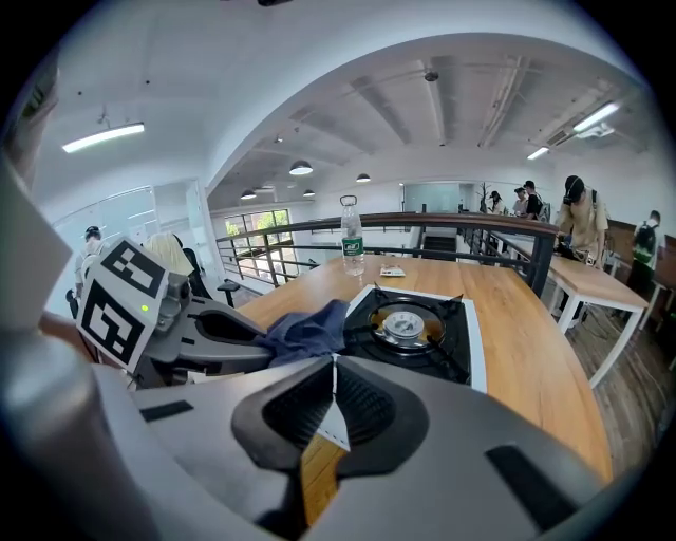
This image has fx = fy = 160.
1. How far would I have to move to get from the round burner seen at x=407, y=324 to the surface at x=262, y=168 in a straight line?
228.1 inches.
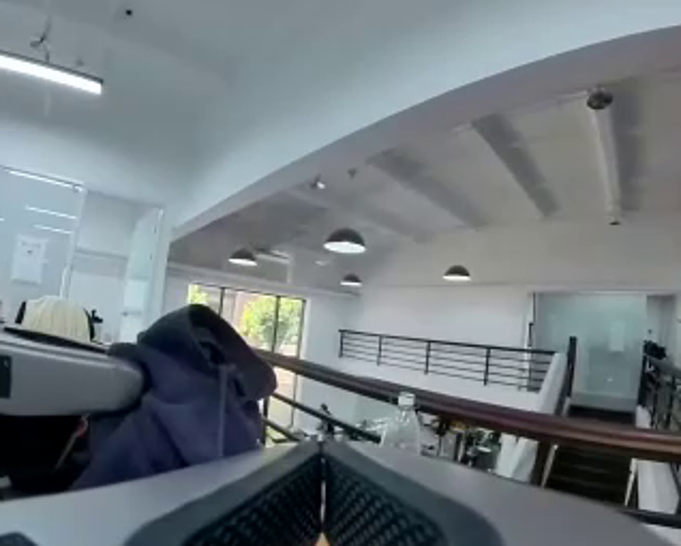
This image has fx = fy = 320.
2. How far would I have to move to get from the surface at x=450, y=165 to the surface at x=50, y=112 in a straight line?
188.6 inches.
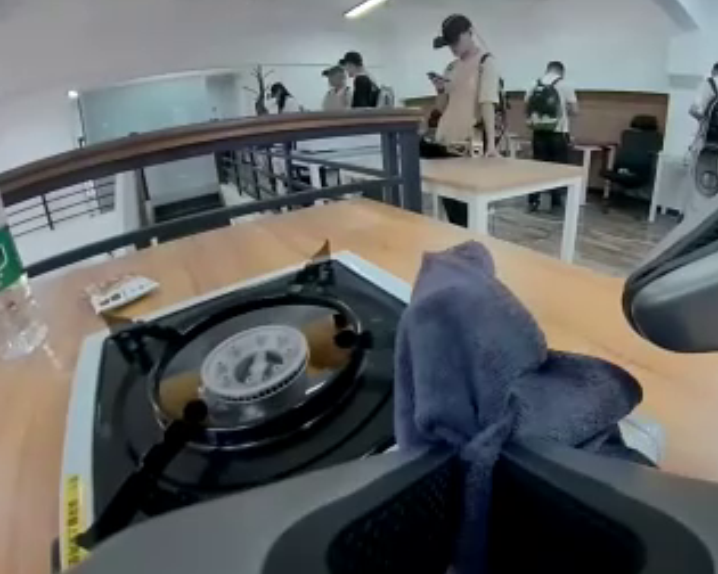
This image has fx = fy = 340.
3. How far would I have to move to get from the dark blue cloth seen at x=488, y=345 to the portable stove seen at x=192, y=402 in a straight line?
5.5 inches.
